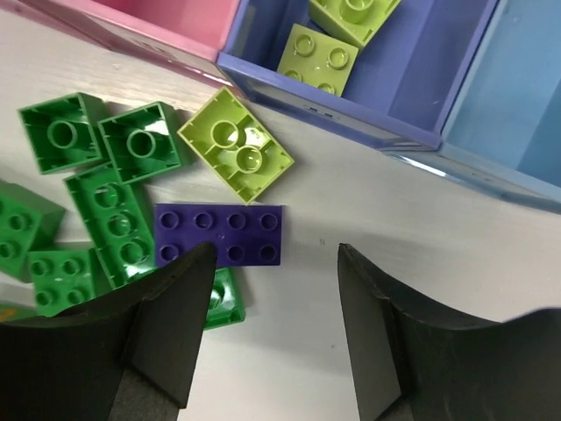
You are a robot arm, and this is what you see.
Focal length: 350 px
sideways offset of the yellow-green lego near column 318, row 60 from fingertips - 2cm right
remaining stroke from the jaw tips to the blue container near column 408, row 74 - 8cm
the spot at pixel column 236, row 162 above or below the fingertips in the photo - above
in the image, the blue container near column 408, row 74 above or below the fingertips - above
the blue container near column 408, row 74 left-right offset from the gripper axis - 6cm right
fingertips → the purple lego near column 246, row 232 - 3cm
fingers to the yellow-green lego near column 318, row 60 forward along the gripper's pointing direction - 7cm
